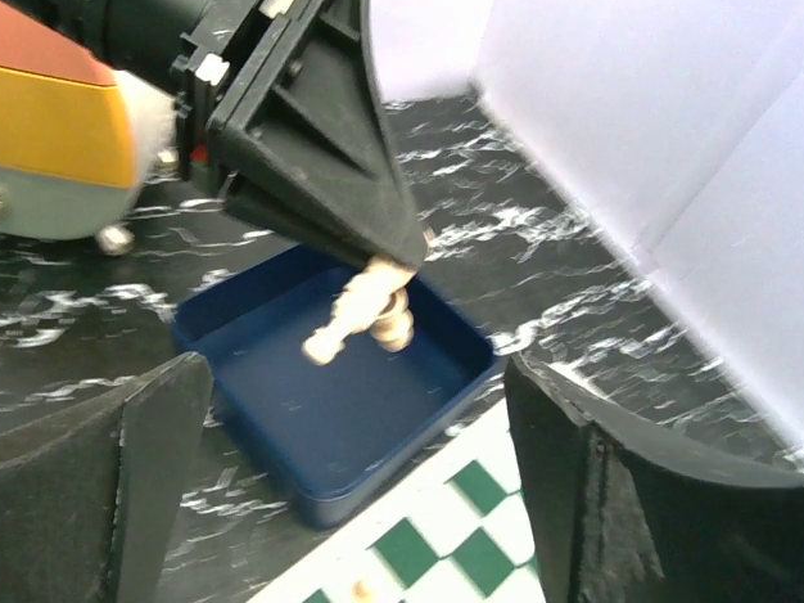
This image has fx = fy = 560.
camera to the dark blue rectangular tray at column 338, row 423 distance pls
In inches, please. No need to be exact.
Answer:
Approx. 17 in
By how much, and which way, is the dark blue rectangular tray at column 338, row 423 off to the side of the gripper? In inches, please. No need to be exact.
Answer:
1 in left
